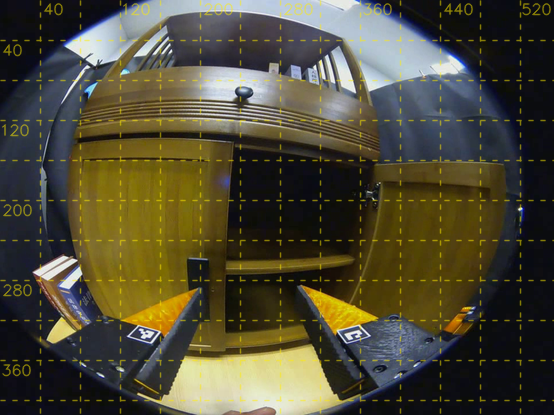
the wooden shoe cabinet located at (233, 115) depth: 21cm.
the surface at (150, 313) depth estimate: 8cm.
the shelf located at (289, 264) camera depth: 30cm.
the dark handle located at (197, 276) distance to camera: 21cm.
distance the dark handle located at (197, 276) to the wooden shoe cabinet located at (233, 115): 25cm.
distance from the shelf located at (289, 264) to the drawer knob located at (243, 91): 31cm.
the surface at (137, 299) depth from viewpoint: 21cm.
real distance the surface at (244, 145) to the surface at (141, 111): 16cm.
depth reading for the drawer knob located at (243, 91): 20cm.
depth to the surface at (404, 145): 94cm.
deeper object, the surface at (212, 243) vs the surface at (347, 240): The surface at (347, 240).
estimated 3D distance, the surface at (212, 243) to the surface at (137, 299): 19cm.
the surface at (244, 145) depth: 24cm.
